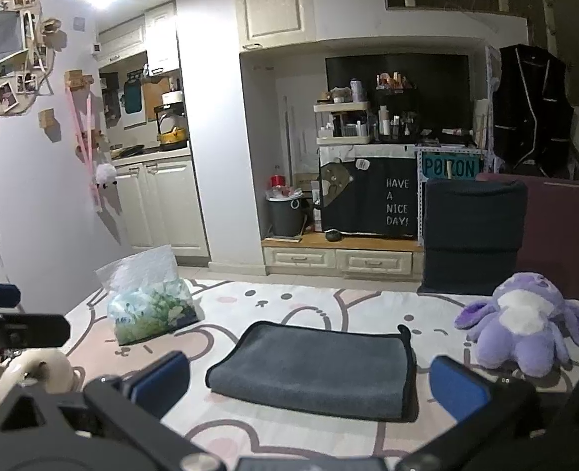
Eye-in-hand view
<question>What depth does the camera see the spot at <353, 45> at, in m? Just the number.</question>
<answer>2.06</answer>
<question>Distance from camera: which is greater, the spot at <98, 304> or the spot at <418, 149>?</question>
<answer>spot at <418, 149></answer>
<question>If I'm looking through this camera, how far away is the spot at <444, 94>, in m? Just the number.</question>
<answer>2.20</answer>
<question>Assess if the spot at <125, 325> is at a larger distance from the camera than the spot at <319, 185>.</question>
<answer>no</answer>
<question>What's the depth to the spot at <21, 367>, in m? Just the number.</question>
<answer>0.46</answer>
